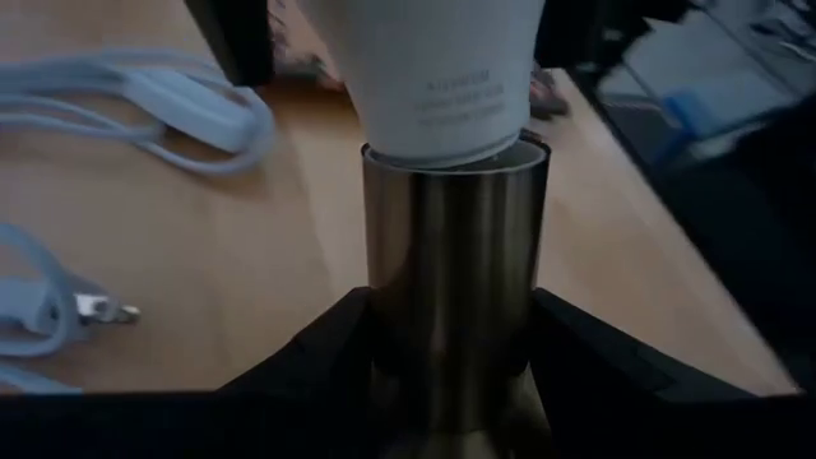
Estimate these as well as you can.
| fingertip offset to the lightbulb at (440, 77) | Left: 0.5cm, up: 5.6cm, back: 2.8cm. |
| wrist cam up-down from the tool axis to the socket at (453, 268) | Up: 2.3cm. |
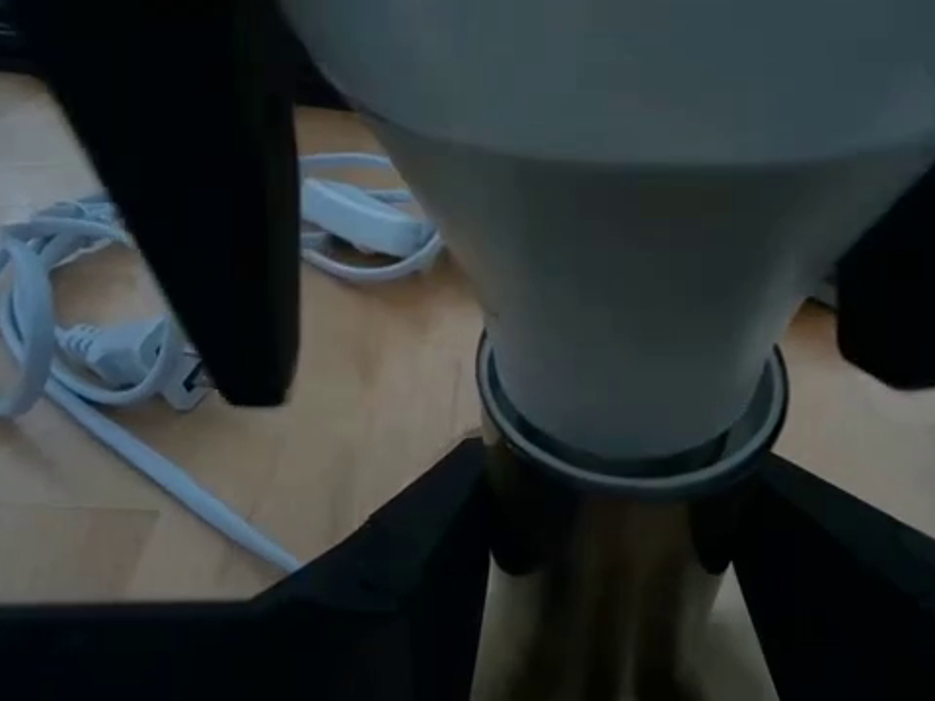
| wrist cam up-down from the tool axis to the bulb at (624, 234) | Up: 4.8cm. |
